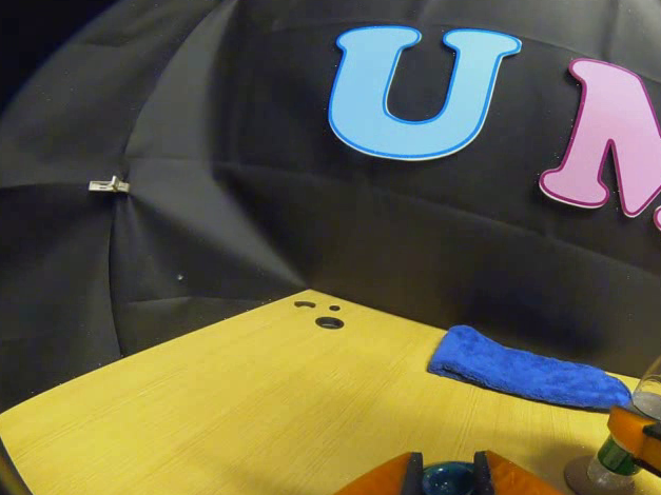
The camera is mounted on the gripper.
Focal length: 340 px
camera proximity the round brown coaster located at (590,491) vs the folded blue towel located at (525,370): The round brown coaster.
measured distance the wooden table located at (209,412) to the round brown coaster located at (590,491): 429 millimeters.
distance the folded blue towel located at (525,370) to the dark blue teacup lid located at (447,483): 475 millimeters.
the wooden table located at (209,412) distance from lens: 322 millimeters.
the spot at (485,126) z distance from camera: 492 millimeters.
further back: the spot at (197,370) or the dark blue teacup lid located at (447,483): The spot at (197,370).
depth to the spot at (211,454): 255 millimeters.
